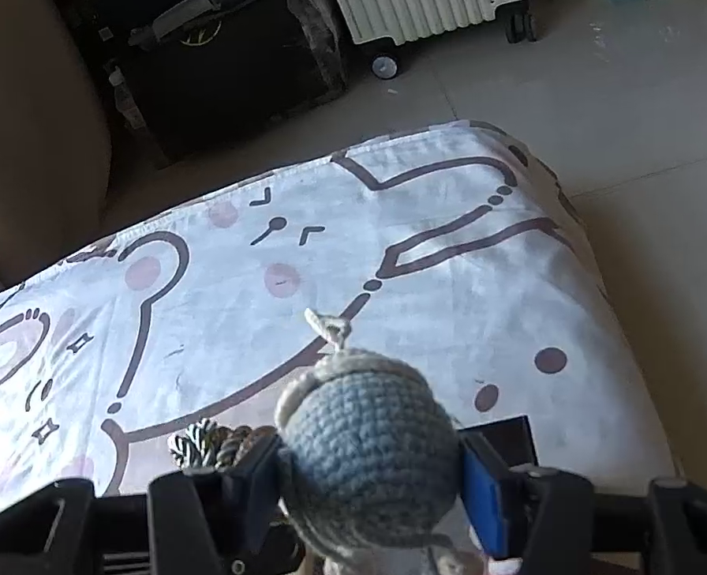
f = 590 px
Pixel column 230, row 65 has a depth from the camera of 97.7 cm.
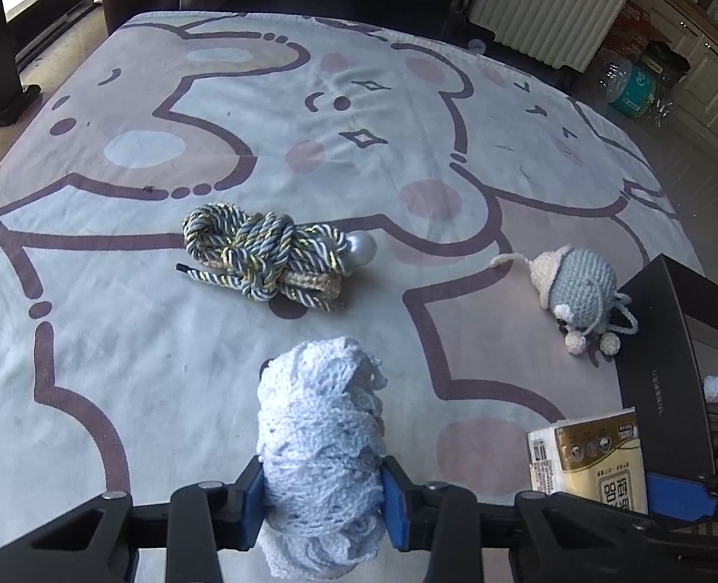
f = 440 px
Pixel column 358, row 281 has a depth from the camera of 24.8 cm.
